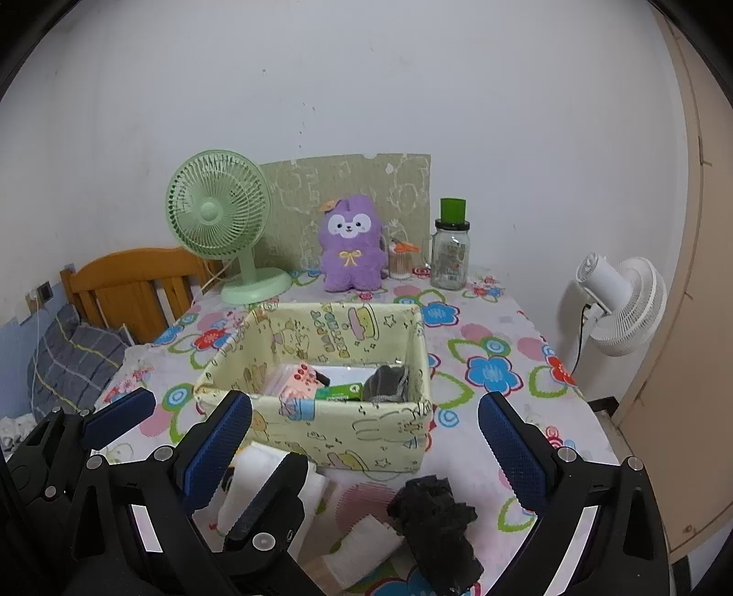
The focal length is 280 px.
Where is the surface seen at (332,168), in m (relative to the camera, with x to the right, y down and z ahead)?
(-0.072, -0.336, 0.587)

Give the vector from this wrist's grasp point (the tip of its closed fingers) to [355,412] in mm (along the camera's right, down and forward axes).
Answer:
(-7, 31, 57)

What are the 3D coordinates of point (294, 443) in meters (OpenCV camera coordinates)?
(-0.058, 0.107, 0.213)

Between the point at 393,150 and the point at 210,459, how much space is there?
65.3 cm

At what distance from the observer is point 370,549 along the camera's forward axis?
0.153 m

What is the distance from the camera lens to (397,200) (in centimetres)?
61.8

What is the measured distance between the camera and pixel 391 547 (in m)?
0.153

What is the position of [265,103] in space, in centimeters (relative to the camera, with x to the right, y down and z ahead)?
(-23.3, -49.8, 50.1)

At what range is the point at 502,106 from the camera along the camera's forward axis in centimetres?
47.6

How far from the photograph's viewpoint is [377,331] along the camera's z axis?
1.053 feet

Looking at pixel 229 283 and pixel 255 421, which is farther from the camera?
pixel 229 283

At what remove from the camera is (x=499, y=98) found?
1.529ft

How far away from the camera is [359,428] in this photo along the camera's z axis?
193mm

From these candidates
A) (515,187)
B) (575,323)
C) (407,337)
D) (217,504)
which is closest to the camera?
(217,504)

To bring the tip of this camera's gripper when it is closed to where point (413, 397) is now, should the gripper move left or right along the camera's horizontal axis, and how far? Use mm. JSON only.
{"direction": "right", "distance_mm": 40}

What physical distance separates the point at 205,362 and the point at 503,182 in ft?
2.396

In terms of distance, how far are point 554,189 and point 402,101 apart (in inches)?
17.40

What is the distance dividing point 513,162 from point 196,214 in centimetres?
70.1

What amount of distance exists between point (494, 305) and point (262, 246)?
0.567 metres

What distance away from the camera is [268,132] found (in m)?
0.540

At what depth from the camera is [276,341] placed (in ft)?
1.133

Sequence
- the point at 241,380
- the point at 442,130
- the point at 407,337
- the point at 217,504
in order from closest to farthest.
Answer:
1. the point at 217,504
2. the point at 241,380
3. the point at 407,337
4. the point at 442,130

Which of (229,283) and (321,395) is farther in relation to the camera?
(229,283)

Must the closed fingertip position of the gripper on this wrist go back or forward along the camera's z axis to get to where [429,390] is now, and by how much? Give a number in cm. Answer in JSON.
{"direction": "forward", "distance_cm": 6.6}

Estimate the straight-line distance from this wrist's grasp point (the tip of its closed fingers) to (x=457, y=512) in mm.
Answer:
130

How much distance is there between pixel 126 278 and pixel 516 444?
1.070 metres

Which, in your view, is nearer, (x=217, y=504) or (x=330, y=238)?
(x=217, y=504)
